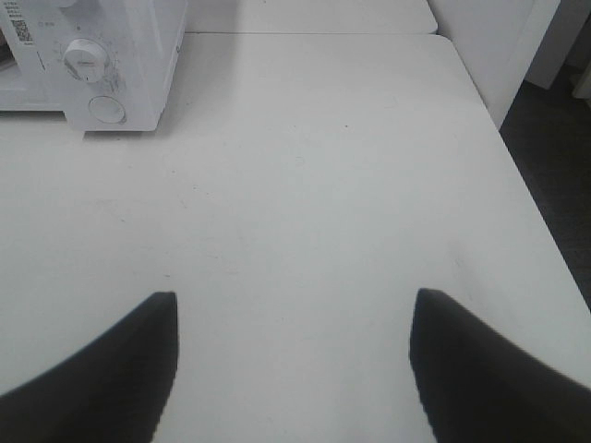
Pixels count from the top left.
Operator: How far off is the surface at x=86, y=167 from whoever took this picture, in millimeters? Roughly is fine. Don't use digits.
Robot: Four hundred ninety-seven millimetres.
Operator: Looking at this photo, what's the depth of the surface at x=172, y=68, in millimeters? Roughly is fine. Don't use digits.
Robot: Five hundred seventy-six millimetres.
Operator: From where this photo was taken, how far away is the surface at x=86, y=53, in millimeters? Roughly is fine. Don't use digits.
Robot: Four hundred twenty-two millimetres.
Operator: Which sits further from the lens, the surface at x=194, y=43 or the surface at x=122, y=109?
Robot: The surface at x=194, y=43.
